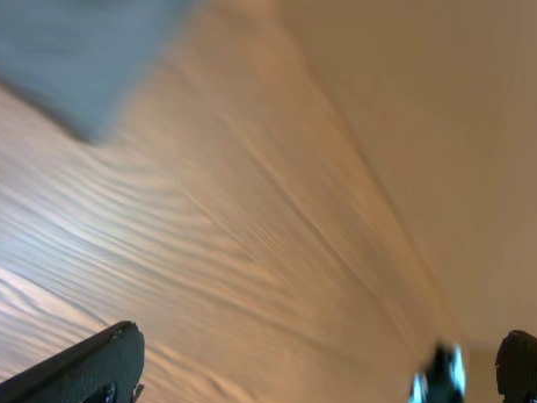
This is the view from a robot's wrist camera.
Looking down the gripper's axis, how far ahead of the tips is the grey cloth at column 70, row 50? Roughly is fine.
21 cm.
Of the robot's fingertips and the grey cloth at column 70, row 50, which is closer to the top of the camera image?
The grey cloth at column 70, row 50.
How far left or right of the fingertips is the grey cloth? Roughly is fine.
17 cm left.
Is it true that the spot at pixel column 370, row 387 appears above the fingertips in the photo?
No.
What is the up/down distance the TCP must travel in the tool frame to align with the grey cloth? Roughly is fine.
6 cm up.
